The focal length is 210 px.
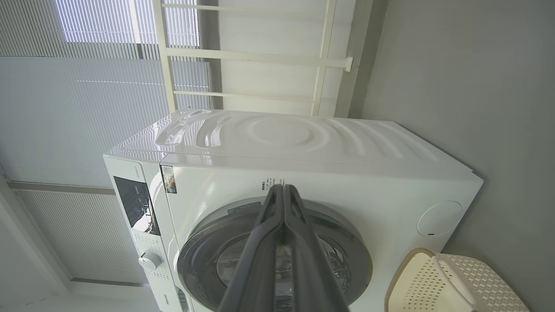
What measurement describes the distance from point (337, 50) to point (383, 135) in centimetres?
70.1

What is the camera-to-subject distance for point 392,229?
18.31 inches

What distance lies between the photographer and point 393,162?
0.447 metres

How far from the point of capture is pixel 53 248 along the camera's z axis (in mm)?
1705

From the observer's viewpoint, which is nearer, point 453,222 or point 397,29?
point 453,222

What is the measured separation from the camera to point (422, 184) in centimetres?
41.1

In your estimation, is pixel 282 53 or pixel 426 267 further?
pixel 282 53

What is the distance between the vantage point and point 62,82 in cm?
114.3

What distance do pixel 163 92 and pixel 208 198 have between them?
39.33 inches

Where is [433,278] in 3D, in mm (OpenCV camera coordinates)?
(375, 297, 493)

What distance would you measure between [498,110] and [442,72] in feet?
0.658

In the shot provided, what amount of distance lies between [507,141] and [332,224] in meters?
0.371

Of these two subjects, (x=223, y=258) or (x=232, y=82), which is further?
(x=232, y=82)

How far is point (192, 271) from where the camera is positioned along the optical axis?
0.464 metres

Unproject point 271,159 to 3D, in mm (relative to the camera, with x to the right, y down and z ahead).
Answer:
(-12, 10, 433)

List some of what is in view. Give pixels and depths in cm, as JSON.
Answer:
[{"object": "white rail", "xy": [260, 56], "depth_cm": 100.5}]

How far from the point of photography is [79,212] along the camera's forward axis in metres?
1.538

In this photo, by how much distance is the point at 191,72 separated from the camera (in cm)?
109.6
